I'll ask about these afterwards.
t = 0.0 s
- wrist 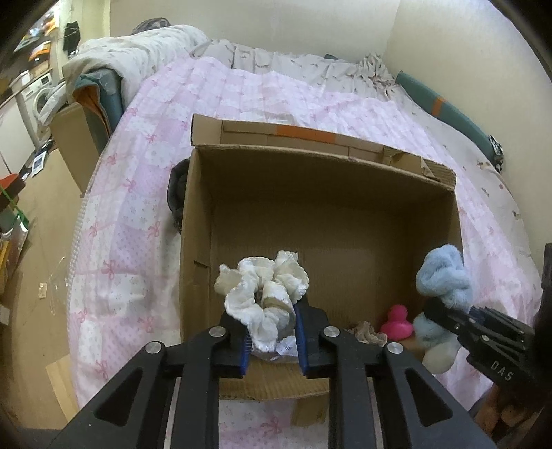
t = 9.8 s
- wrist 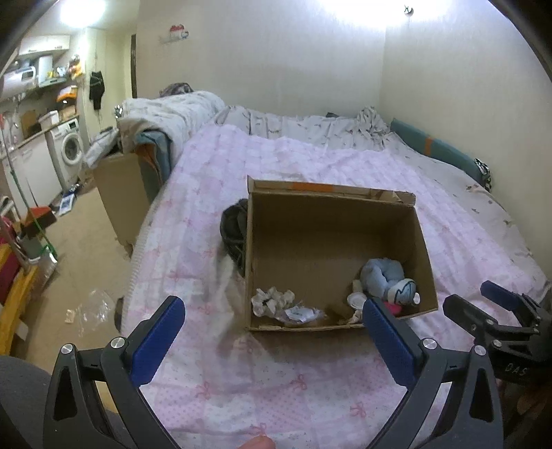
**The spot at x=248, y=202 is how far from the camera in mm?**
roughly 288 millimetres

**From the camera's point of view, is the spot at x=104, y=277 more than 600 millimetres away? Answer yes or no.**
yes

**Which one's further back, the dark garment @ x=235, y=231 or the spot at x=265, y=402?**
the dark garment @ x=235, y=231

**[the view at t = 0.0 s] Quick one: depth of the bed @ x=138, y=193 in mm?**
roughly 271 millimetres

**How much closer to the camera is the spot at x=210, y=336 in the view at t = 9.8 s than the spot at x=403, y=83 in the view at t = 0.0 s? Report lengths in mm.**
705 millimetres

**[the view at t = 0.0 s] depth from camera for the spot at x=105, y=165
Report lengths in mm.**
roughly 274 millimetres

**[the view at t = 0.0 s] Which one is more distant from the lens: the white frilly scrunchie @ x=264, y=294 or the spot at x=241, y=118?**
the spot at x=241, y=118

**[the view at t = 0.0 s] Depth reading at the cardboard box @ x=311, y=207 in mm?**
roughly 256 millimetres

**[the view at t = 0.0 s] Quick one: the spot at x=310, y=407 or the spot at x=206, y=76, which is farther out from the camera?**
the spot at x=206, y=76

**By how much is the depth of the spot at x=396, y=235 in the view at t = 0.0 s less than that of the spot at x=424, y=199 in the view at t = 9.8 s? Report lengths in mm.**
364 millimetres

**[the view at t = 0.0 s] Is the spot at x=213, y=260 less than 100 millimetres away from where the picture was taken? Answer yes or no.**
no

